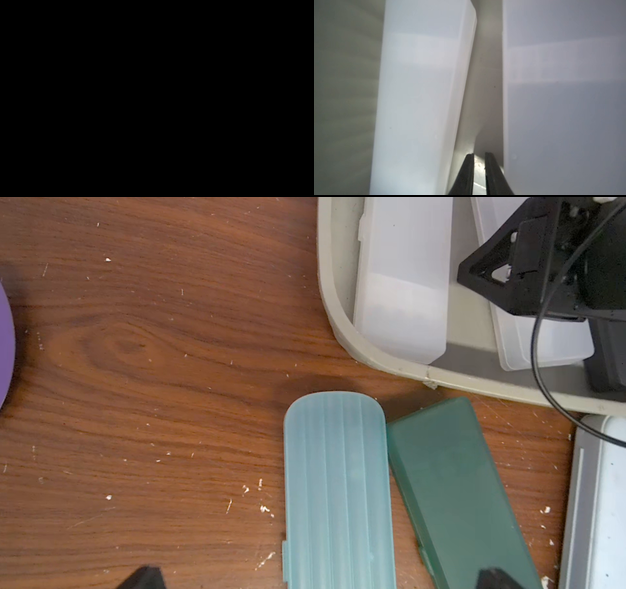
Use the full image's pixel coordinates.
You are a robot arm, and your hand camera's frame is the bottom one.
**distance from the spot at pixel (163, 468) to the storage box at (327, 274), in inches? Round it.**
7 in

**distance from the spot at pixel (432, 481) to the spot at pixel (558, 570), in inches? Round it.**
6 in

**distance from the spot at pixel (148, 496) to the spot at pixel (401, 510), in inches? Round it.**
7 in

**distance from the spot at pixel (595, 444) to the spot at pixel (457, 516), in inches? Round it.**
5 in

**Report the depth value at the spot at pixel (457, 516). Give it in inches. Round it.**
9 in

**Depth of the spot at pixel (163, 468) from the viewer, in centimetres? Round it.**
23 cm

